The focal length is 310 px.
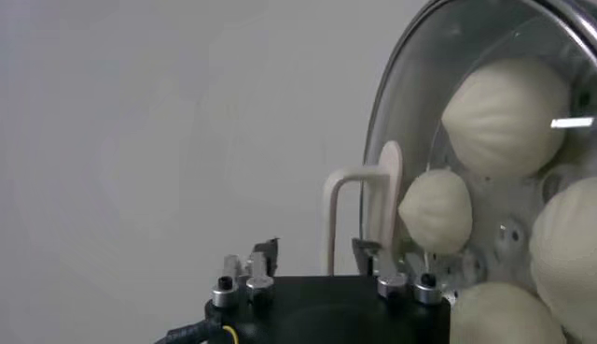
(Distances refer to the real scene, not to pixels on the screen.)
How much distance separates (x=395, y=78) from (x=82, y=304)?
62.5 centimetres

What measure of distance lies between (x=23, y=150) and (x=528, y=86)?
0.693 meters

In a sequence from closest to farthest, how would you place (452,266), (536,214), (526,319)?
1. (526,319)
2. (536,214)
3. (452,266)

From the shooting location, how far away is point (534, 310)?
0.173 metres

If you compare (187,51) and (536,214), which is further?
(187,51)

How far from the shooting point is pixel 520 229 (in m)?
0.211

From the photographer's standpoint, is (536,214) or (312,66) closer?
(536,214)

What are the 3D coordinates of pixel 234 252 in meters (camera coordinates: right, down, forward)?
(-0.113, 0.133, 0.544)

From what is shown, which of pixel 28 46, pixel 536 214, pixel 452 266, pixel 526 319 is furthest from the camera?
pixel 28 46

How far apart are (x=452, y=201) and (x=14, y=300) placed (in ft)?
2.340

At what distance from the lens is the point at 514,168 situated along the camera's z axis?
0.190m

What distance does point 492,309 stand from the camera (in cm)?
18.5

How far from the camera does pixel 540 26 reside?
7.67 inches

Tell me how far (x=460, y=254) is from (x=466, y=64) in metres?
0.165

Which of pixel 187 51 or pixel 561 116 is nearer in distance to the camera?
pixel 561 116

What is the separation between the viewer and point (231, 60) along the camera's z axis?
0.513 meters

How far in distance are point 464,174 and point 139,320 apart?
57.4cm

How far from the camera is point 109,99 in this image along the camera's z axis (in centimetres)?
51.9

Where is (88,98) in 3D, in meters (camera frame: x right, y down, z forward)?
(-0.357, -0.132, 0.517)

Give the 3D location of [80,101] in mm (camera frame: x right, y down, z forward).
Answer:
(-369, -128, 517)

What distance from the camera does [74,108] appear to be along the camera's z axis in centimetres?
51.7

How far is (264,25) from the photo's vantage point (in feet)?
1.673

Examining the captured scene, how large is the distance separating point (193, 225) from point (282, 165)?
0.613ft
